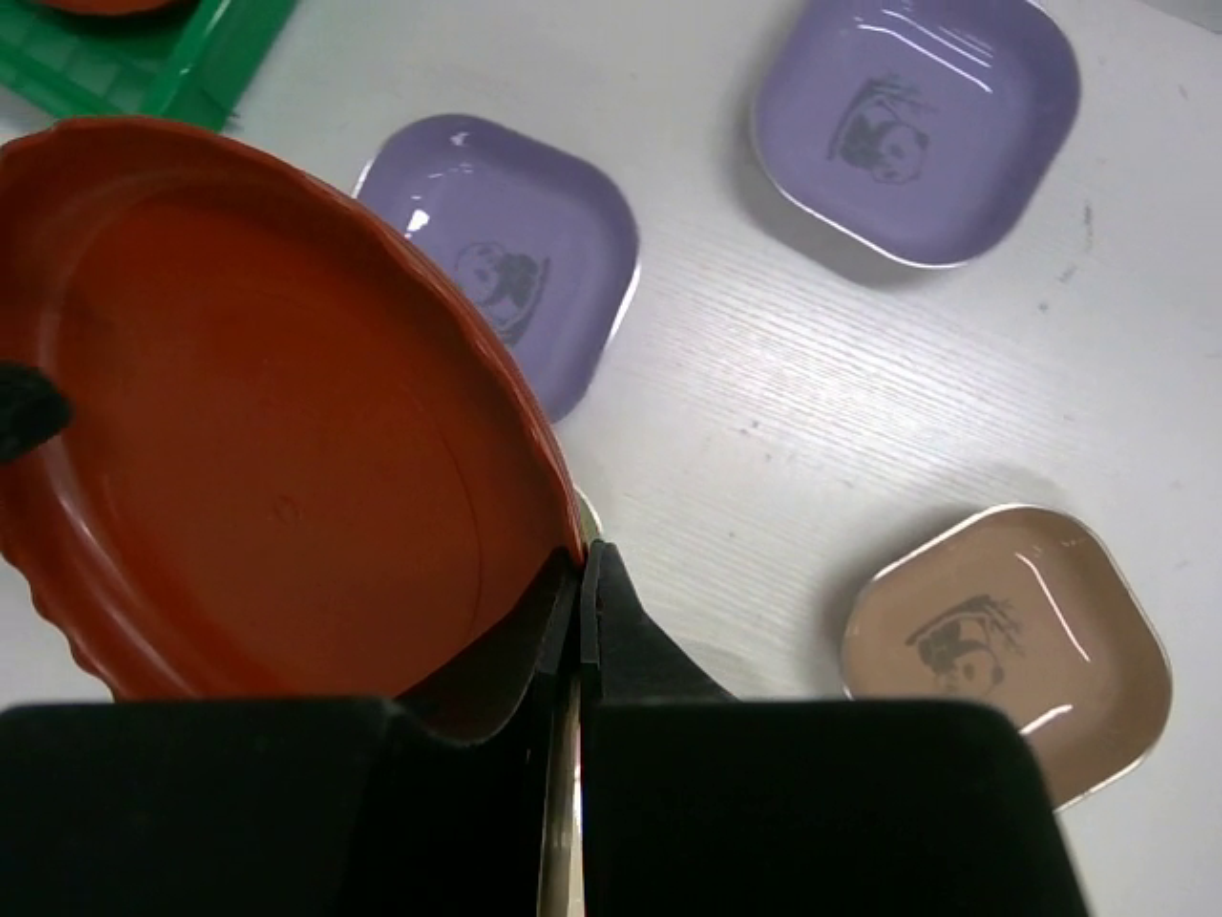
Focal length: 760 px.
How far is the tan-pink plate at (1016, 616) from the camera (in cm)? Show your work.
Real size ≈ 15.2 cm
Opposite edges: (887, 568), (1167, 717)
Size in the image = √((1167 − 887)² + (717 − 568)²) = 317 px
Depth = focal length × real size / size in the image = 760 × 15.2 / 317 = 36.4 cm
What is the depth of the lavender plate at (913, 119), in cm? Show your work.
Real size ≈ 14.1 cm
Opposite edges: (791, 33), (1041, 175)
Size in the image = √((1041 − 791)² + (175 − 33)²) = 288 px
Depth = focal length × real size / size in the image = 760 × 14.1 / 288 = 37.2 cm
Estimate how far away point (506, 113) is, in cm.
39.6
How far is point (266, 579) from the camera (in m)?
0.186
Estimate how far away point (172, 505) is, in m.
0.188
